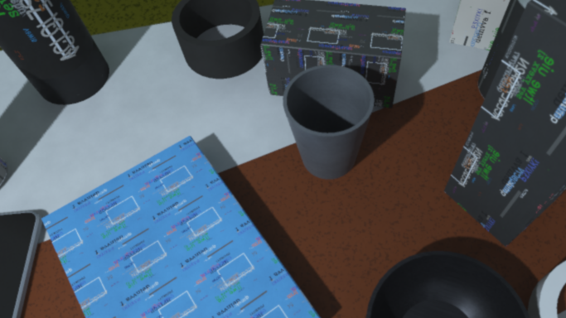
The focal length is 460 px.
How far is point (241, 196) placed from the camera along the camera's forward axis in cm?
42.3

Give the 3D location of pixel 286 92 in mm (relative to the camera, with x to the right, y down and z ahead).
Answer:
(3, -54, 372)

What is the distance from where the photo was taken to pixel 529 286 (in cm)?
35.5

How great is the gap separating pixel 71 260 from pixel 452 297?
11.91 inches

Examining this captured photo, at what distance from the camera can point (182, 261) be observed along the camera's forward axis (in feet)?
1.206

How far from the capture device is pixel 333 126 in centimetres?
43.6

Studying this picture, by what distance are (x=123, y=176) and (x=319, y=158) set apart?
174 millimetres

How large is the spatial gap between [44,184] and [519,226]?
42.2cm

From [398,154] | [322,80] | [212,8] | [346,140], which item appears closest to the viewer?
[346,140]

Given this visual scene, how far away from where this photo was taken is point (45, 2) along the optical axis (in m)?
0.416

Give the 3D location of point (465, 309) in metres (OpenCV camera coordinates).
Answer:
(0.141, 0.116, 0.345)

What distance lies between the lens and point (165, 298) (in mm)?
353

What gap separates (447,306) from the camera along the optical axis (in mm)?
349

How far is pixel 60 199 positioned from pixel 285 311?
0.796 feet

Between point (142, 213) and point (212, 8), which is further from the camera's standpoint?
point (212, 8)

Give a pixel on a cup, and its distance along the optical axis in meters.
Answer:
(328,112), 0.422 meters

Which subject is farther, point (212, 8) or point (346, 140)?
point (212, 8)

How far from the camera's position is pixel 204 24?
537mm
